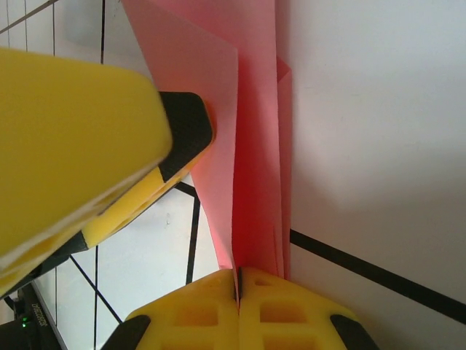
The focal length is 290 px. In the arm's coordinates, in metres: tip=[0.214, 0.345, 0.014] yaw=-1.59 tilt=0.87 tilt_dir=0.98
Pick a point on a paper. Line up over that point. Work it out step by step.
Paper: at (211, 49)
Where the gripper would land: (249, 280)
Error right in the image ≈ -0.003 m
Error up in the image ≈ 0.074 m
Image right, in the arm's axes = (cos(yaw), sin(yaw)) = (cos(-1.59), sin(-1.59)) = (-0.019, -1.000)
Image up, in the arm's axes = (-sin(yaw), cos(yaw)) = (1.000, -0.019)
Move = error right × image right + error up × image up = -0.003 × (-0.019, -1.000) + 0.074 × (1.000, -0.019) = (0.074, 0.002) m
Goal = tip + move = (0.214, 0.345) + (0.074, 0.002) = (0.288, 0.347) m
Distance to move = √(0.074² + 0.002²) = 0.074 m
Lined up before the move (within 0.02 m)? 0.074 ≥ 0.02, so no
